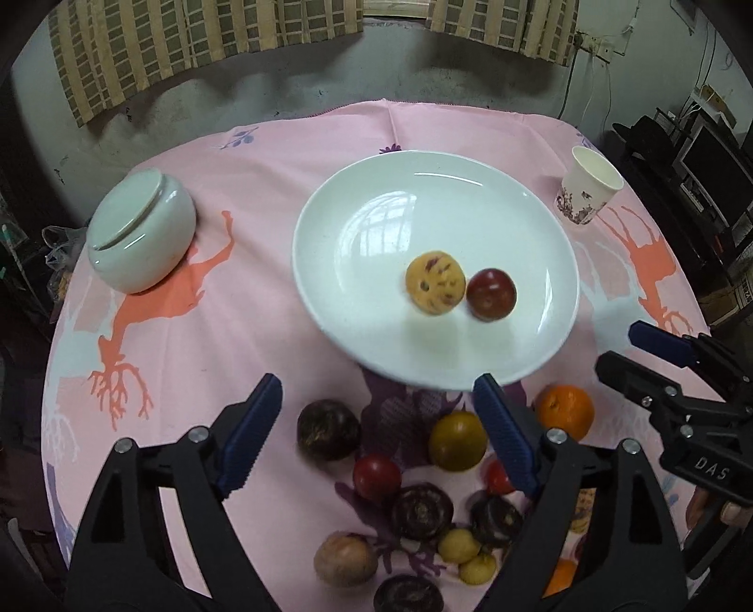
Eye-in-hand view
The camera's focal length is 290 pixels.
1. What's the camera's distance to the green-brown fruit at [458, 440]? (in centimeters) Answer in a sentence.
From where the picture was taken, the green-brown fruit at [458, 440] is about 15.7 cm away.
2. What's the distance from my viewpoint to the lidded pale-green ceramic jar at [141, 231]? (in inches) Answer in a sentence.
The lidded pale-green ceramic jar at [141, 231] sits 7.7 in from the camera.
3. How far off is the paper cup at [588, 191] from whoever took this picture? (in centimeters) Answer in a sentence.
The distance from the camera to the paper cup at [588, 191] is 23.2 cm.
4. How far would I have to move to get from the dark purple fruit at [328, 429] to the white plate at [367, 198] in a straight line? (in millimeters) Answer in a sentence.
The straight-line distance between the dark purple fruit at [328, 429] and the white plate at [367, 198] is 215 mm.
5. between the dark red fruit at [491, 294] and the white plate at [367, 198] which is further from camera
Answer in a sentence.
Out of the dark red fruit at [491, 294] and the white plate at [367, 198], the one further from the camera is the white plate.
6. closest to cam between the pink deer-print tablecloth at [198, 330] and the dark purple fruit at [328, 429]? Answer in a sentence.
For the pink deer-print tablecloth at [198, 330] versus the dark purple fruit at [328, 429], closer to the camera is the dark purple fruit.
